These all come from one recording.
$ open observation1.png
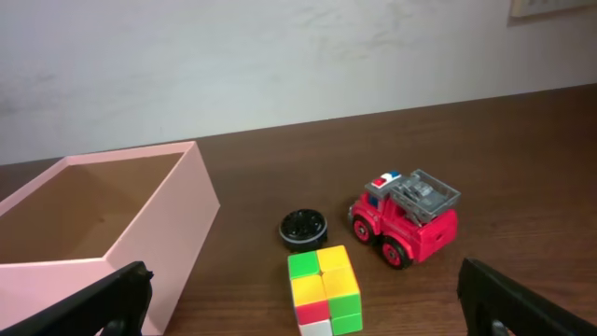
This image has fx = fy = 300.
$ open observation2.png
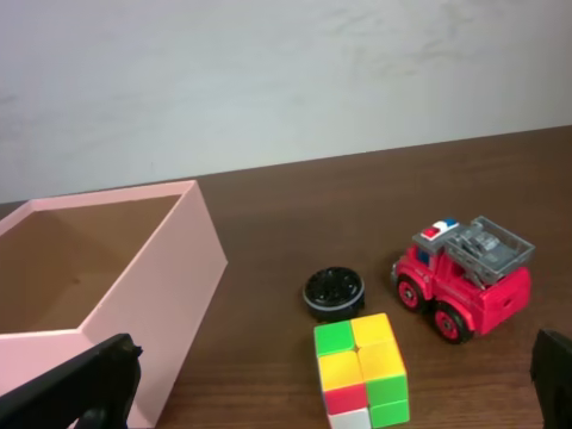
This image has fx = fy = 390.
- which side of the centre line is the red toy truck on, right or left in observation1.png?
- Right.
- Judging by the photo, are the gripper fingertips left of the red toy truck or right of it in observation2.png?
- Left.
